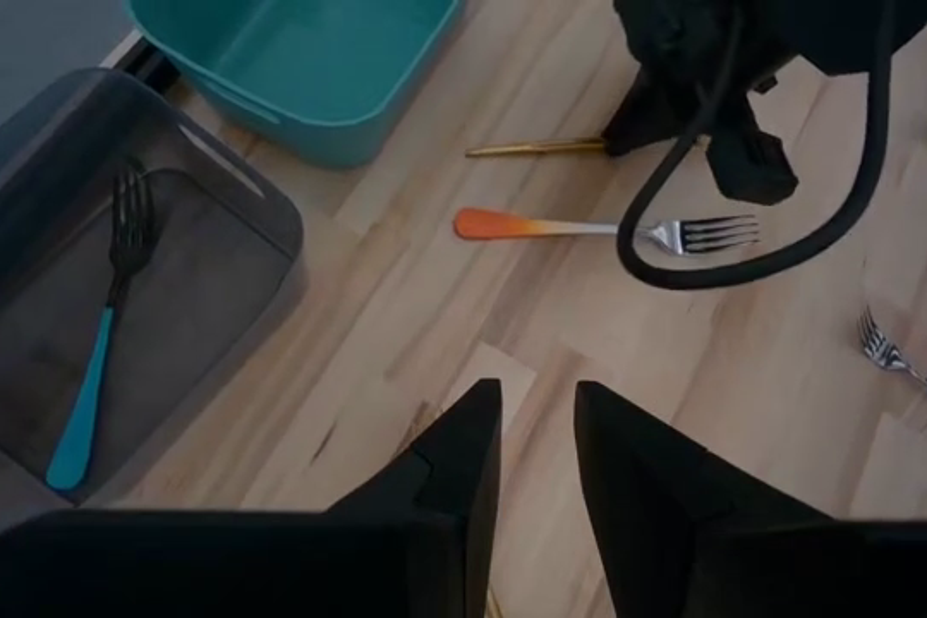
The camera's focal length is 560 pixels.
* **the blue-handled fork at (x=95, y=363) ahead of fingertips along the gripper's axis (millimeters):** 176
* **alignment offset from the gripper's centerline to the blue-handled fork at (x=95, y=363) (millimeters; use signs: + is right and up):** [-230, -72]
